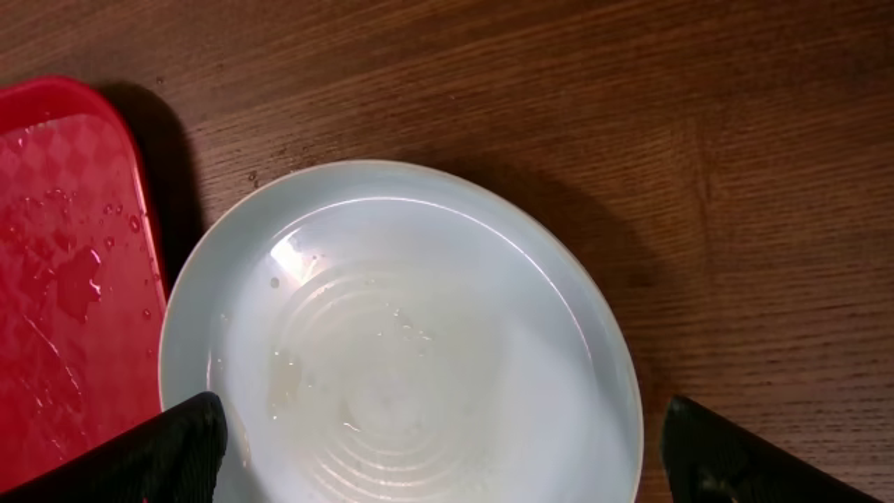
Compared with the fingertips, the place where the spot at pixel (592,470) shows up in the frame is lower.
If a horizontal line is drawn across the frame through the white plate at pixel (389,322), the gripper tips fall below it.
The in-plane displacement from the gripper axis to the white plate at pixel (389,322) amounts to 22mm left and 30mm down.
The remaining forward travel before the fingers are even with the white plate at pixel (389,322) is 80mm.
